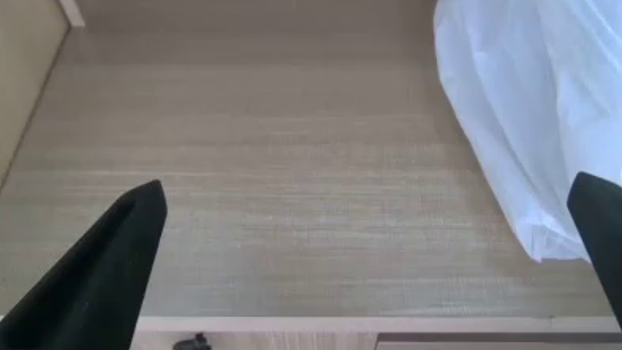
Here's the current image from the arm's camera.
Let me know the depth of the point at 91,72.
49.7 centimeters.

Check which of the bag located at 554,97 and the counter located at 269,160 is farther from the camera.
The counter.

what is distance of the point at 618,143 to the camera
31.4 centimeters.

Tell me how far it is between the bag located at 554,97 and the counter located at 269,160.
22.2 centimeters.

Depth reading at the point at 401,238?
39.1 centimeters.

Estimate the camera's range to the point at 299,21.
55.0 centimeters.

What distance is there between the point at 401,238 and the point at 299,21?
27.5 centimeters.

Find the distance between the point at 38,38 and the point at 390,133.
33.3 centimeters.

